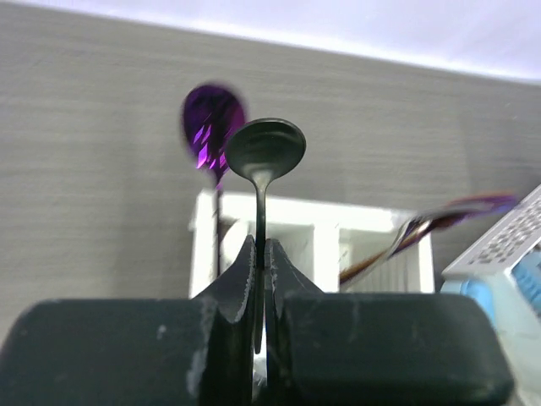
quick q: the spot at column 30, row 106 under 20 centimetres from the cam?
no

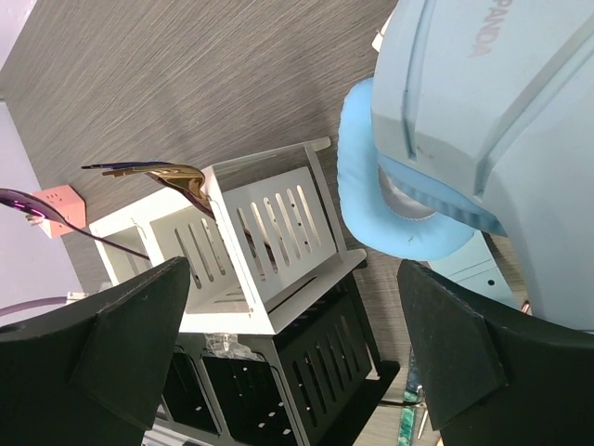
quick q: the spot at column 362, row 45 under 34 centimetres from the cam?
yes

